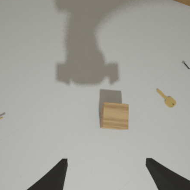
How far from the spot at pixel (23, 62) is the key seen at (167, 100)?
12.5 inches.
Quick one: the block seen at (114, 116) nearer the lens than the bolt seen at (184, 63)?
Yes.
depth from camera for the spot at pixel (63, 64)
11.3 inches.
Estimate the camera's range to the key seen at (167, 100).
10.8 inches.
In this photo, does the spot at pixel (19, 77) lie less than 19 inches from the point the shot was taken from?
Yes.
